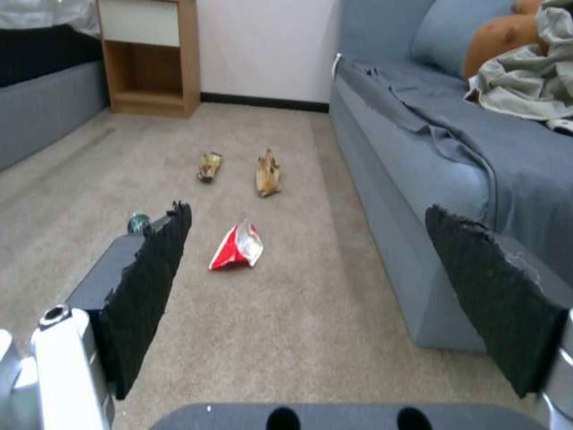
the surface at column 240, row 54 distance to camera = 173.8 cm
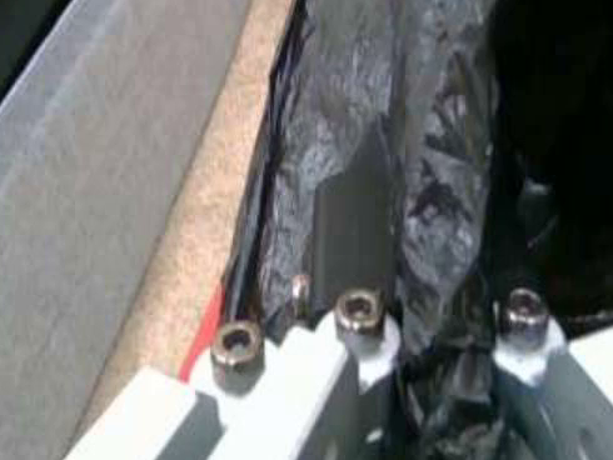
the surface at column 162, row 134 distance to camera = 60.9 cm
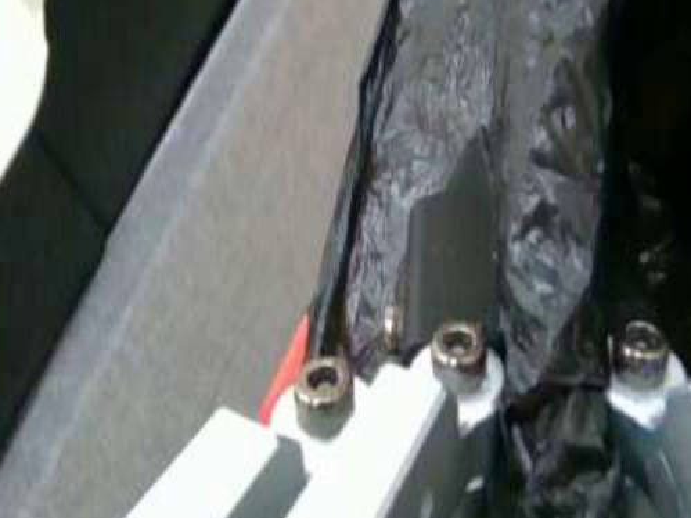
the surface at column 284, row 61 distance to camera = 57.6 cm
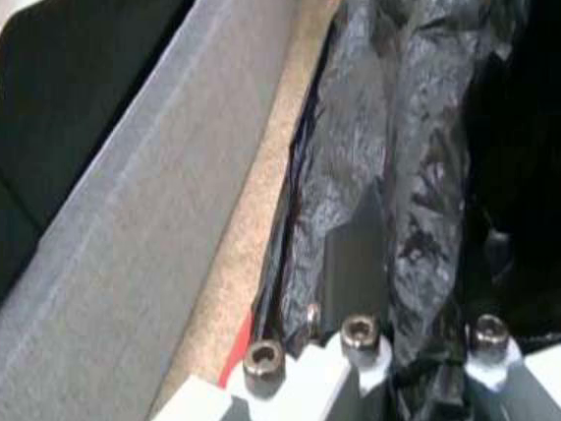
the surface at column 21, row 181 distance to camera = 43.2 cm
